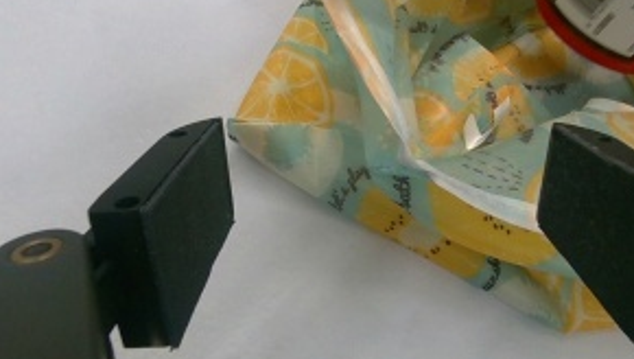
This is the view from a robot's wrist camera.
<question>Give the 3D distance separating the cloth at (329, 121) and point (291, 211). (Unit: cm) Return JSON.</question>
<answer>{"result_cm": 3.9}</answer>
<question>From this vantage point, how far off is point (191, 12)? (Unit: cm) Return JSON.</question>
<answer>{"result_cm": 23.2}</answer>
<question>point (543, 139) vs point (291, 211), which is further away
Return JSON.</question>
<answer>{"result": "point (291, 211)"}</answer>
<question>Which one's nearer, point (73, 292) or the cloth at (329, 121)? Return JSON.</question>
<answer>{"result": "point (73, 292)"}</answer>
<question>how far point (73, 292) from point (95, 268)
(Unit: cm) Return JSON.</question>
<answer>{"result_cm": 1.1}</answer>
